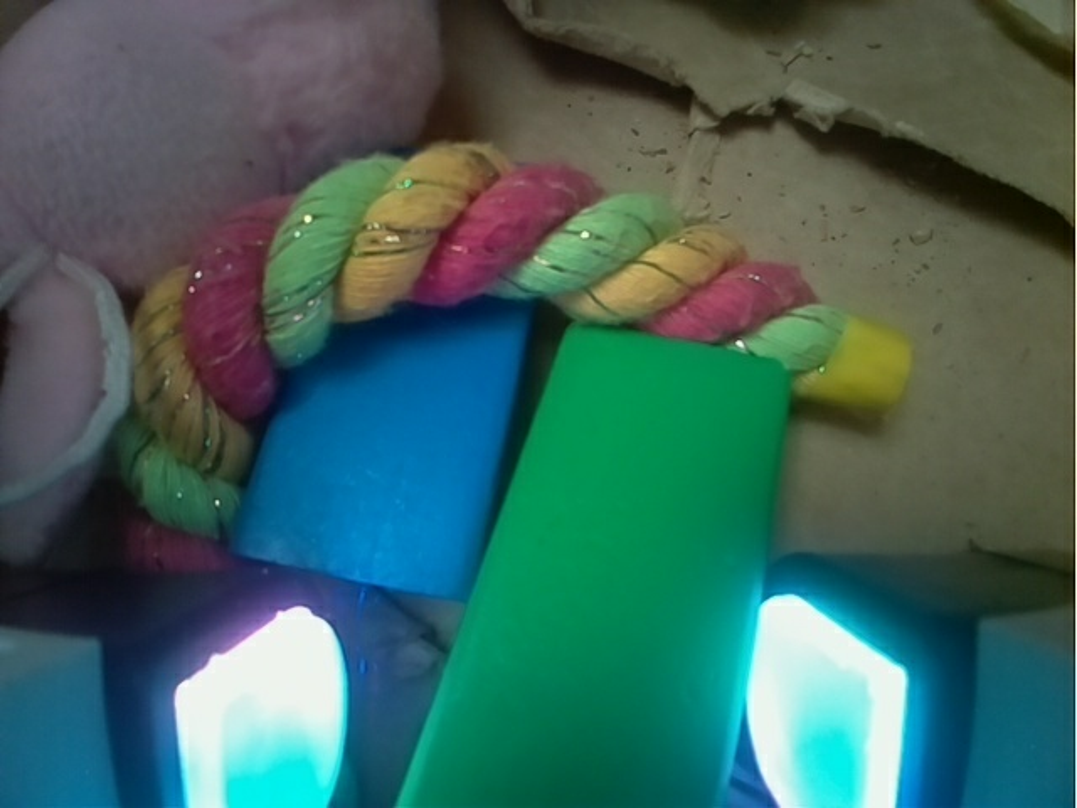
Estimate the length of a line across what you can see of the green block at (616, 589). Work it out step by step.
Real span ≈ 3.4 cm
Endpoints: (483, 562), (755, 617)
Apparent span = √((755 - 483)² + (617 - 562)²) = 278 px
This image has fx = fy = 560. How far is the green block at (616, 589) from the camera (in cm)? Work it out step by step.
Depth = focal length · real span / apparent span = 560 · 3.4 / 278 = 6.8 cm
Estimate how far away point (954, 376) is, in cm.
9.5
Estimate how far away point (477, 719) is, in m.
0.063
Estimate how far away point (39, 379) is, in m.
0.064
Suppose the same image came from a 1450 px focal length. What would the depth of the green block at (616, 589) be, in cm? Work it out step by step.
Depth = focal length · real span / apparent span = 1450 · 3.4 / 278 = 17.7 cm
